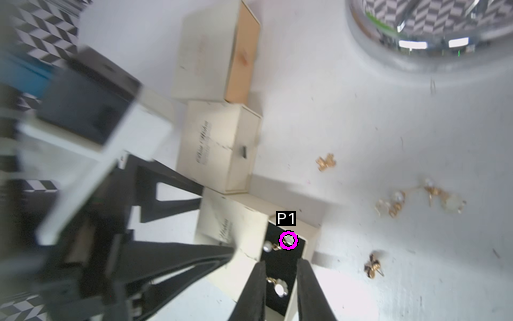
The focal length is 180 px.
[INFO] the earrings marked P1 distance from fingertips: 5.9 cm
